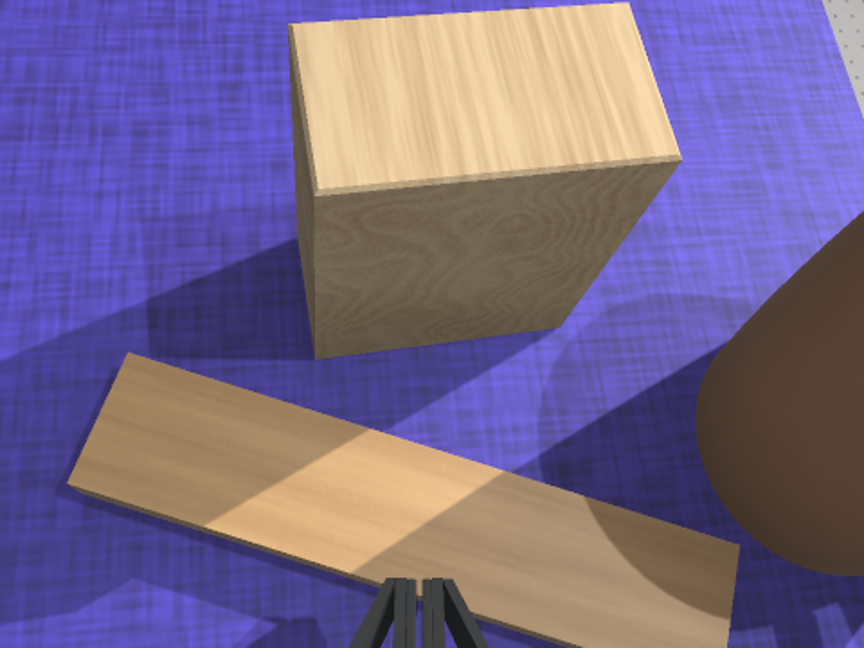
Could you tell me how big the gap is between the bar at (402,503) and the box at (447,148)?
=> ~15 mm
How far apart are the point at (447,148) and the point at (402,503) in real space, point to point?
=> ~83 mm
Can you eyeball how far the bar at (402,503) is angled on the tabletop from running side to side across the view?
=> ~16 deg
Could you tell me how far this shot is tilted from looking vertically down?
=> ~23 deg
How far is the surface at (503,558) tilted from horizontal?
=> ~0 deg
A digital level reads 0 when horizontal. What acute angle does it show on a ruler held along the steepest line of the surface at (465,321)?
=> ~90 deg
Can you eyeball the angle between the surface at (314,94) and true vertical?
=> ~89 deg
